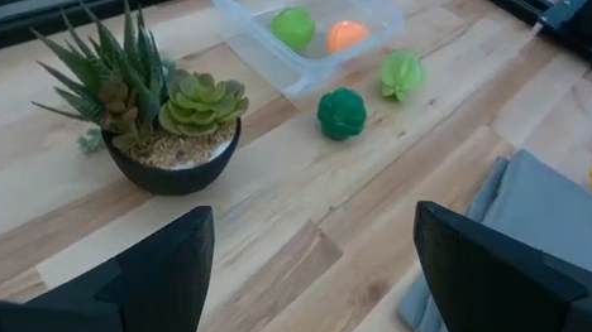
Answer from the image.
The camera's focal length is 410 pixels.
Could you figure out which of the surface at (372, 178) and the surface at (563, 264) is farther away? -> The surface at (372, 178)
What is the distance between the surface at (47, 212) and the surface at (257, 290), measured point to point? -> Roughly 6.6 inches
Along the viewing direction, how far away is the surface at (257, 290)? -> Roughly 11.9 inches
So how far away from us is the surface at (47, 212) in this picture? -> Roughly 11.6 inches
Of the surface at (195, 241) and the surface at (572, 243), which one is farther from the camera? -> The surface at (572, 243)
